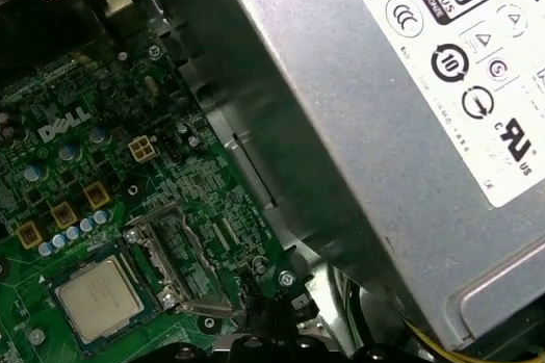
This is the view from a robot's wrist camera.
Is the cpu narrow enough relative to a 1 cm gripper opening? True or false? false
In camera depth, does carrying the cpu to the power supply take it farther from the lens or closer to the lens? closer
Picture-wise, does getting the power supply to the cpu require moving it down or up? down
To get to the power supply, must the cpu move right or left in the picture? right
